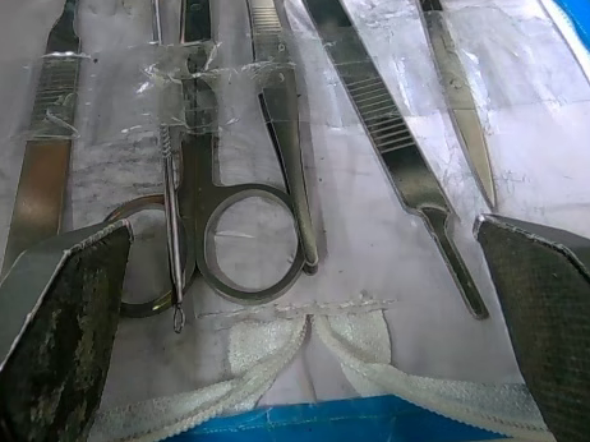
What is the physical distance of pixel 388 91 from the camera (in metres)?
0.121

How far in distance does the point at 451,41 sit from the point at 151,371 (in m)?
0.108

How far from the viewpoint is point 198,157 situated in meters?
0.109

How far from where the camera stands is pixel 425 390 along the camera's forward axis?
8.3cm

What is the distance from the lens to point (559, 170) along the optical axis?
4.33 inches

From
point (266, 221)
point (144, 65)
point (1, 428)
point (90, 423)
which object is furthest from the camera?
point (144, 65)

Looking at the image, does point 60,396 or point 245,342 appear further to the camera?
point 245,342

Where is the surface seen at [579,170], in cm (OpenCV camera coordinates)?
(6.0, -1.1, 11.0)

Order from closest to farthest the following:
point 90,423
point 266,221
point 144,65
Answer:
point 90,423, point 266,221, point 144,65

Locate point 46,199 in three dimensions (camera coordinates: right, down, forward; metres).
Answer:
(-0.053, -0.004, 0.103)

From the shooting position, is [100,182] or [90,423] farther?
[100,182]

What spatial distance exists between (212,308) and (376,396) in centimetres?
3.2

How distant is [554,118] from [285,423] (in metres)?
0.090

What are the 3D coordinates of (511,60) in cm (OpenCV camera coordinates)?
(5.4, -4.0, 12.7)

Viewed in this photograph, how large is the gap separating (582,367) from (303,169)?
61 mm

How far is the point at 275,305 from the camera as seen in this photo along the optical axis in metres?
0.092

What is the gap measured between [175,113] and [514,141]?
0.253 ft

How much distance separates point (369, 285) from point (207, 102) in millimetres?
58

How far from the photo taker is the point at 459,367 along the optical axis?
84mm

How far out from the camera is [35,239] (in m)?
0.097

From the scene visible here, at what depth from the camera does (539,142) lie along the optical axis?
114mm

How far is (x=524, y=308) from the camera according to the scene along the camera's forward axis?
0.294 feet

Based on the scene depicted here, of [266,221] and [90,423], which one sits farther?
[266,221]
